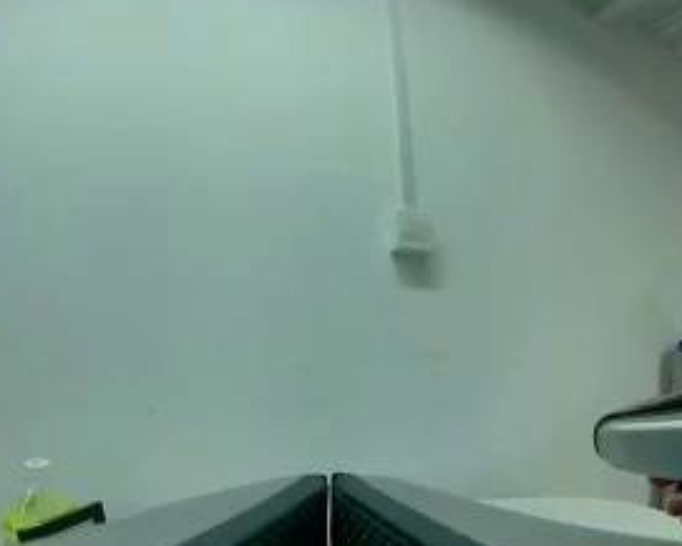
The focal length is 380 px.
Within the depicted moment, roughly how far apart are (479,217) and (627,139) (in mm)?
906

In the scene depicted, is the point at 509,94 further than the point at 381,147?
Yes

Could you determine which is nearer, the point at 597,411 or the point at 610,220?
the point at 597,411

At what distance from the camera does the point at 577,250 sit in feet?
3.410

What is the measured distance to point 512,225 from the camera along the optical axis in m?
0.968

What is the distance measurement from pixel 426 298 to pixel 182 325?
527 mm

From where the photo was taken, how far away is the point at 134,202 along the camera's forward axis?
69.5cm

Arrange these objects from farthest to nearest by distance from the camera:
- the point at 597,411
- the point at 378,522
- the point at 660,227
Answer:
the point at 660,227 → the point at 597,411 → the point at 378,522

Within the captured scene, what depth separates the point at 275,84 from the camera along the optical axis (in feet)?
2.715

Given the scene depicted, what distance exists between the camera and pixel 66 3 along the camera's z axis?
0.704m

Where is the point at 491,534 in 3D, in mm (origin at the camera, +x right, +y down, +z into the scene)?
(33, 57, 69)

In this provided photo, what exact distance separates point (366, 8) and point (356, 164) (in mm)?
504

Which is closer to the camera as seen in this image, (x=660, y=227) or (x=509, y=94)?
(x=509, y=94)

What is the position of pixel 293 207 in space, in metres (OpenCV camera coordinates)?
(-0.101, -0.139, 0.793)

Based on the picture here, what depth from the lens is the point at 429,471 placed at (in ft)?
2.575

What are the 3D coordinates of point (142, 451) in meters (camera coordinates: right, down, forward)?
(-0.376, 0.337, 0.623)

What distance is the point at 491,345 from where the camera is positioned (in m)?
0.888

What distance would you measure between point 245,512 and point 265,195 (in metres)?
0.746

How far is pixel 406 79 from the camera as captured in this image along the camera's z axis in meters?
0.944

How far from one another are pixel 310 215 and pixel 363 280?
180mm

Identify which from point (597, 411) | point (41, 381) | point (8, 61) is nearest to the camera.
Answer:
point (41, 381)

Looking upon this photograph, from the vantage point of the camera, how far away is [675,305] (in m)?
1.195

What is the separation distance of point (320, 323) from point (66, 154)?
0.639 m
